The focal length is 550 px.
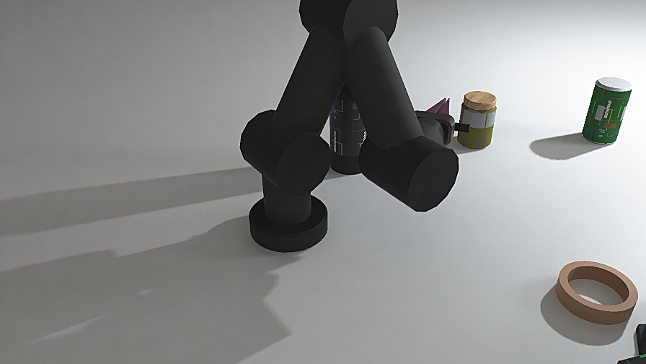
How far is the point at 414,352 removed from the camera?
0.673 m

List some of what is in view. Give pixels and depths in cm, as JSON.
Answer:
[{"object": "can", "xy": [606, 110], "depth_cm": 106.9}, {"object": "jar", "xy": [479, 119], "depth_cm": 105.8}]

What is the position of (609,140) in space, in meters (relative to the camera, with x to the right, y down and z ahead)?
(0.575, -0.083, 1.100)

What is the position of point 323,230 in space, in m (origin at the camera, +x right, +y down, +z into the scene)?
(0.001, 0.075, 0.850)

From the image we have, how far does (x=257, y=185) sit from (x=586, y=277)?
55.4 cm

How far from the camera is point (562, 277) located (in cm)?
74.8

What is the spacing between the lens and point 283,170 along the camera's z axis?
75.3cm

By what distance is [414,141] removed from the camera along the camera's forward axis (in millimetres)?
727

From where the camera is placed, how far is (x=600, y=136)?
1098 millimetres

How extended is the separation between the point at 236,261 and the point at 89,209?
0.995 ft

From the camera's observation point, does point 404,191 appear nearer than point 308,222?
Yes

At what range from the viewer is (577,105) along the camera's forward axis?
4.167 ft

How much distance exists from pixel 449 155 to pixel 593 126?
1.753 feet

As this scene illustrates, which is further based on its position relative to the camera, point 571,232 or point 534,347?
point 571,232

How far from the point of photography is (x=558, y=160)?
3.473 feet

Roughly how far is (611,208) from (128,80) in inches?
45.31

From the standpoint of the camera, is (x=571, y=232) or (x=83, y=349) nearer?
(x=83, y=349)

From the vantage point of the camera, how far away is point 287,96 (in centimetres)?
76.9
